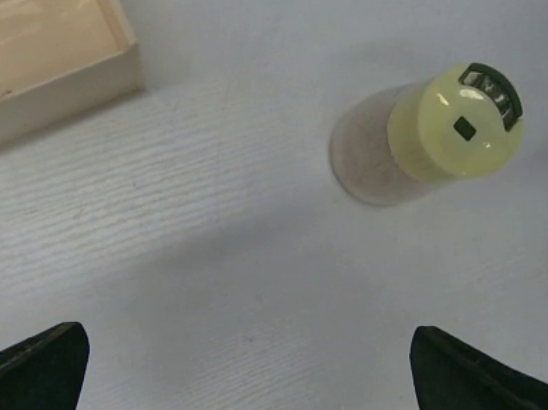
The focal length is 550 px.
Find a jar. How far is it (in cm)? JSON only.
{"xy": [419, 137], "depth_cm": 21.8}
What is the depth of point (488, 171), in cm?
22.2
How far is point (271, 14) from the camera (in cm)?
30.6
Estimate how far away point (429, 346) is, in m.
0.131
